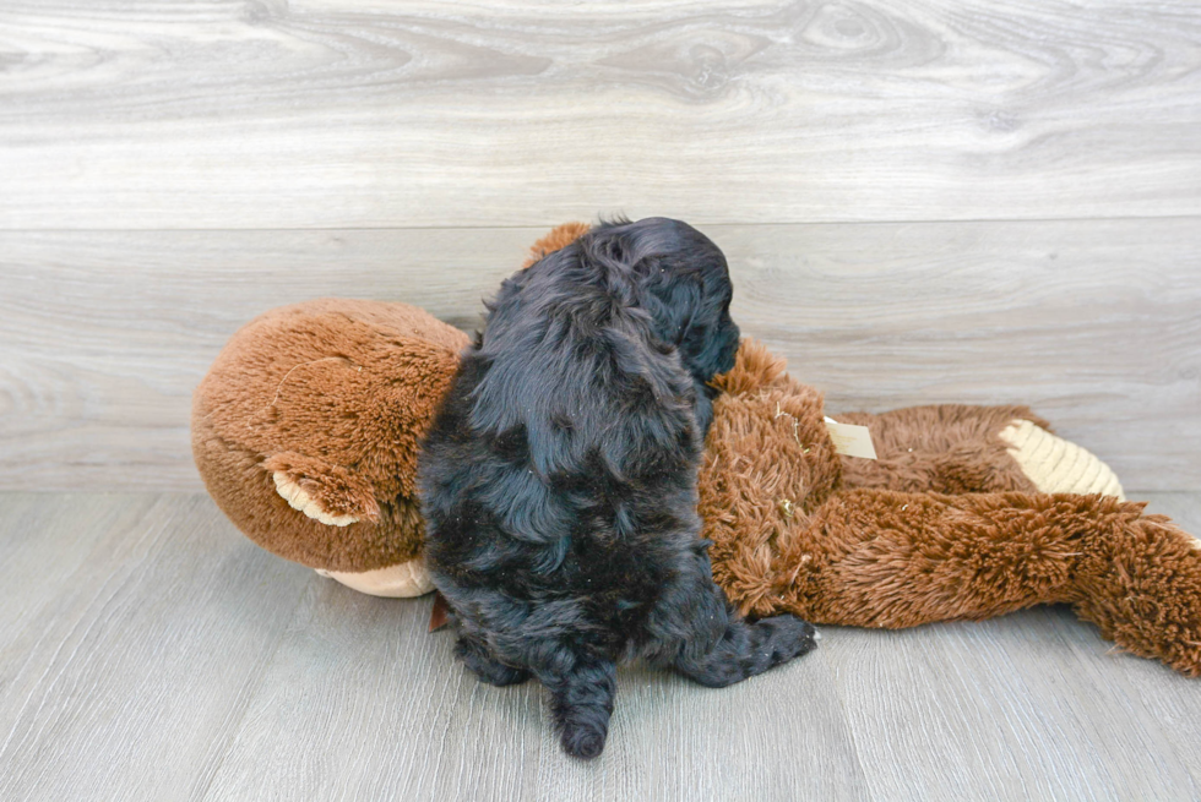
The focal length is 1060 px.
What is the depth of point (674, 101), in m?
0.740
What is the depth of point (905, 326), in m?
0.803
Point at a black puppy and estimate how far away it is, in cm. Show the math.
Location: (592, 479)
Opposite edges: (577, 754), (603, 225)
Size in pixels = sqrt((603 - 577)^2 + (754 - 225)^2) = 530 px
Actual size: about 30.0 cm
Depth = focal length * actual size / size in pixels = 1060 * 30.0 / 530 = 60.0 cm
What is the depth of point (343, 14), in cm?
72.6
